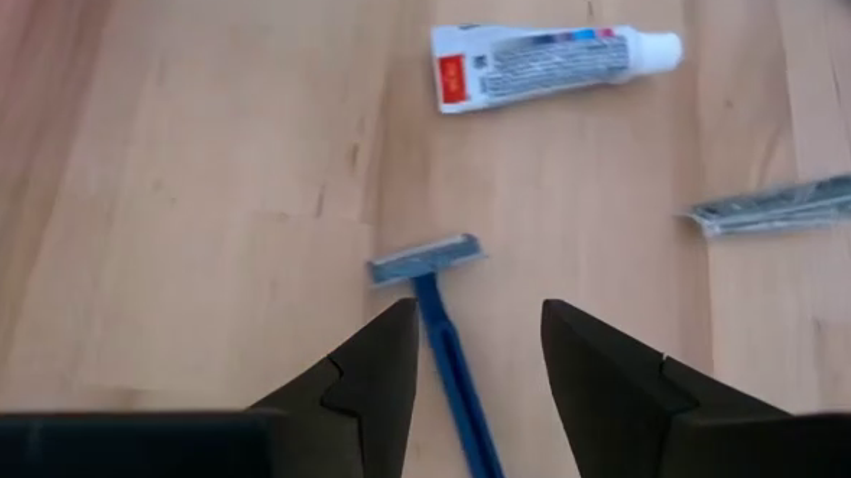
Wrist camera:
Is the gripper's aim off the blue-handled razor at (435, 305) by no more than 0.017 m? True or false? false
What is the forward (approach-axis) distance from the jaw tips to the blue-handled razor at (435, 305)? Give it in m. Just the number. 0.058
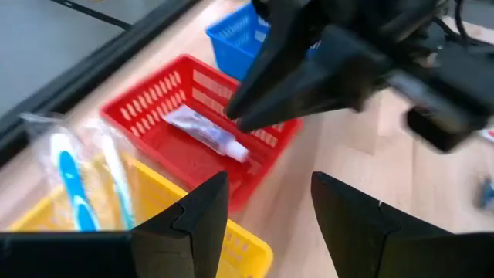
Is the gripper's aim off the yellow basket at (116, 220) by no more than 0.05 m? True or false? false
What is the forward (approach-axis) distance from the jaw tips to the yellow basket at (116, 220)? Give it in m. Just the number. 0.047
